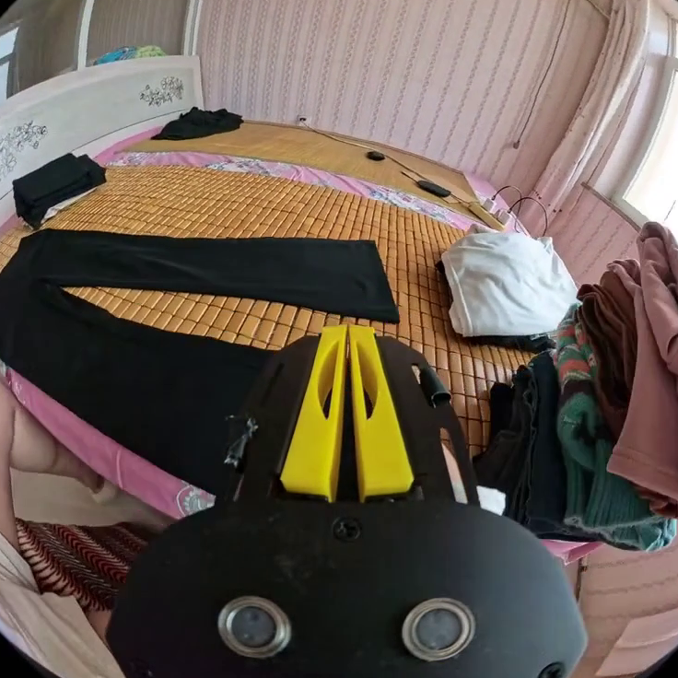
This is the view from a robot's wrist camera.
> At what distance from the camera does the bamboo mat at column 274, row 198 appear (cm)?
79.9
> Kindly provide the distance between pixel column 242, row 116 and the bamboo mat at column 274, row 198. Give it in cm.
178.0
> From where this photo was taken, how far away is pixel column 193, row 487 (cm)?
30.3
